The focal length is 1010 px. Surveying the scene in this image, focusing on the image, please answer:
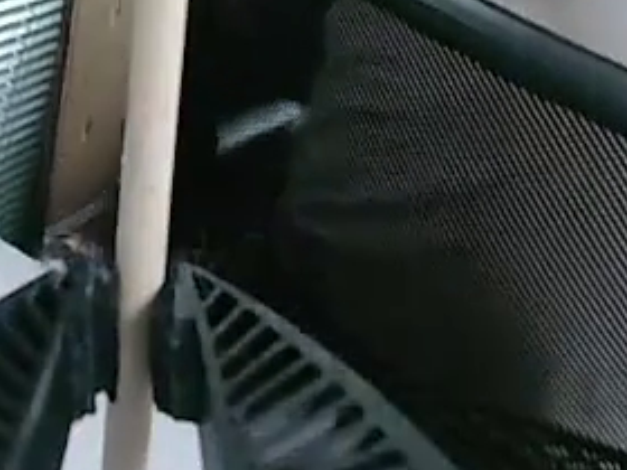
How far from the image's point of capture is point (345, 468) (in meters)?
0.098

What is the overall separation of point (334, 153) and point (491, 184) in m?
0.112

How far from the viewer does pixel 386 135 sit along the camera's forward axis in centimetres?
64.3

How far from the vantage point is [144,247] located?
0.435 ft

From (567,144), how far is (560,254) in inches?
2.52

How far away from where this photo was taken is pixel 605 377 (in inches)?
24.72

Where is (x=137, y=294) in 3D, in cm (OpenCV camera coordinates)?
(-2.3, 0.8, 13.4)

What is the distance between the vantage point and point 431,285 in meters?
0.662

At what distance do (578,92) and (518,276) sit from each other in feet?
0.480

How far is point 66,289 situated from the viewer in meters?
0.123

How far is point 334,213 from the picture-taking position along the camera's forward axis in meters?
0.693

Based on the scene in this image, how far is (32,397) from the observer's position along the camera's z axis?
10.3 centimetres

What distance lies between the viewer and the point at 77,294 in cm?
12.2

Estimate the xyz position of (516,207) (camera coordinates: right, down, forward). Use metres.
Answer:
(0.113, -0.017, 0.609)

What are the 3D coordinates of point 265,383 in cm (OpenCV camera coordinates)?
(-0.5, 1.5, 10.7)
